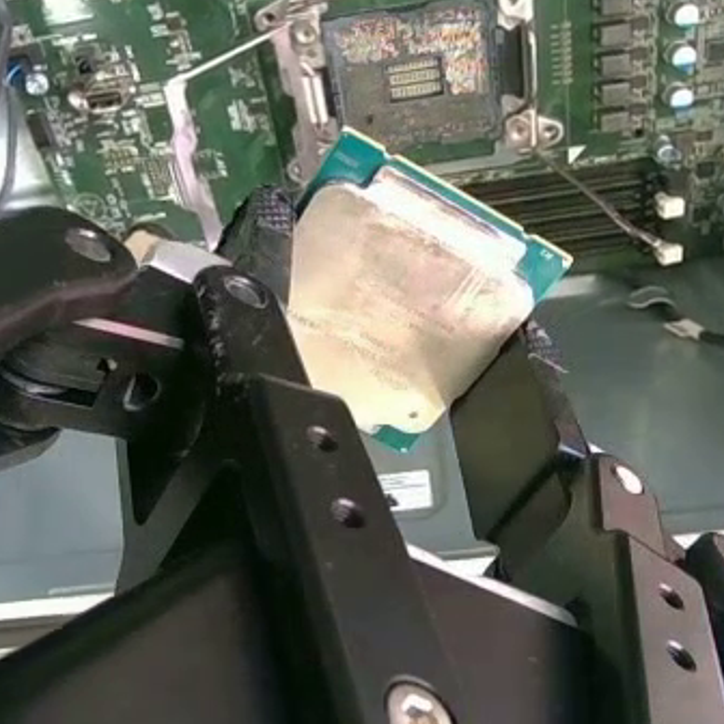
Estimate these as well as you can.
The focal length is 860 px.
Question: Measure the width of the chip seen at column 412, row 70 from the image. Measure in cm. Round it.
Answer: I'd estimate 6 centimetres.

